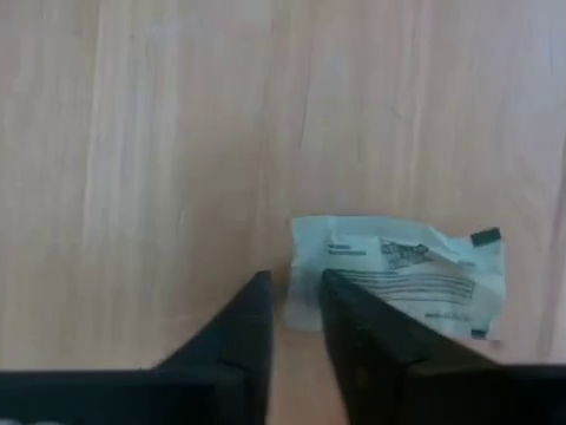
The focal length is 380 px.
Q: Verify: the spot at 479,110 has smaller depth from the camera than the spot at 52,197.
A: nope
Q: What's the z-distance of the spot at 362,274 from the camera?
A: 107mm
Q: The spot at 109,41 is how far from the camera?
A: 92mm
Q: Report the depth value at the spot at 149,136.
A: 95mm
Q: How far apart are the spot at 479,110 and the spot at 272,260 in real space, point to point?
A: 72mm
